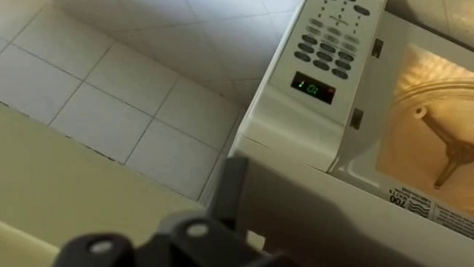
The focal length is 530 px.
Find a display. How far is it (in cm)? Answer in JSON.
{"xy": [305, 83], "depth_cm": 45.7}
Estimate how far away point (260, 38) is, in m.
0.710
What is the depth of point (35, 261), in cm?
33.8
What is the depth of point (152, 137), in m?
0.748
